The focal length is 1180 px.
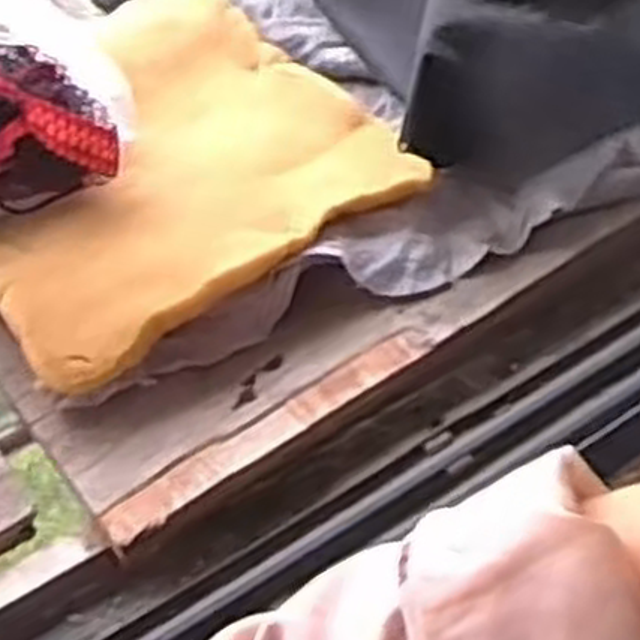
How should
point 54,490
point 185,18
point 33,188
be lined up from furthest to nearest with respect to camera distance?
point 185,18
point 33,188
point 54,490

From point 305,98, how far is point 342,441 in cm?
25.5

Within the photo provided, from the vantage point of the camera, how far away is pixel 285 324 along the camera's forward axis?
2.301 feet

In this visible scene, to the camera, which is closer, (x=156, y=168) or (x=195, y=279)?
(x=195, y=279)

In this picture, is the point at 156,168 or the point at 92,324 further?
the point at 156,168

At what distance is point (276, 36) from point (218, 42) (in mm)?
44

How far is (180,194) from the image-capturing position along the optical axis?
73.3 cm

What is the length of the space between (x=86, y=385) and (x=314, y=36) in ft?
1.137

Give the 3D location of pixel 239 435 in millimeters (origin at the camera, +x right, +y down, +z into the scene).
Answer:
(-44, 63, 650)

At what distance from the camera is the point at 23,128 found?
68.8 centimetres

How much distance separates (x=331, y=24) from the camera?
2.882 feet

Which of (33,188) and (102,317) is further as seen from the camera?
(33,188)

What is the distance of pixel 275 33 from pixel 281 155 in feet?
0.449

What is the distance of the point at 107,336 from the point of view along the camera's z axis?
646mm

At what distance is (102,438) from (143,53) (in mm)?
313

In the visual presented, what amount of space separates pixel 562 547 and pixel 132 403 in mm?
439

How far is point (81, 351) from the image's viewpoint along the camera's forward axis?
64.6cm

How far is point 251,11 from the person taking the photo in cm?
88.4

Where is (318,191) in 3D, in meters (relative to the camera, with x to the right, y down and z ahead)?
(-0.001, -0.080, 0.732)

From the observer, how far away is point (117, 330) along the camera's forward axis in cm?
64.5

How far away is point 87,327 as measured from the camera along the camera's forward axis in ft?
2.127

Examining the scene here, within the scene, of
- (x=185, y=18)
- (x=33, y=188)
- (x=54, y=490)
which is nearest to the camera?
(x=54, y=490)

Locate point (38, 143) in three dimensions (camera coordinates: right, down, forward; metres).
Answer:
(-0.163, -0.103, 0.694)
